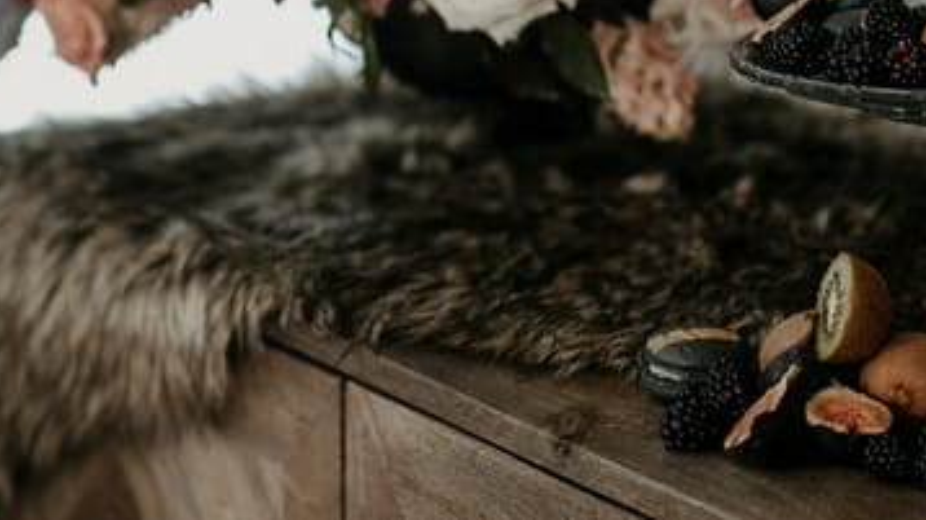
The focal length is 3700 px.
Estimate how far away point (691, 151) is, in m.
2.08
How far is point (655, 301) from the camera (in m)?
1.77
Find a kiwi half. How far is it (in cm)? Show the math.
Location: (852, 311)
Opposite edges: (847, 363), (854, 254)
Apparent size = sqrt((854 - 847)**2 + (363 - 254)**2) = 109 px
Physical size ~ 4.6 cm
Distance from the camera = focal length * physical size / apparent size = 3700 * 4.6 / 109 = 156.1 cm
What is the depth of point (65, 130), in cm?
217.2
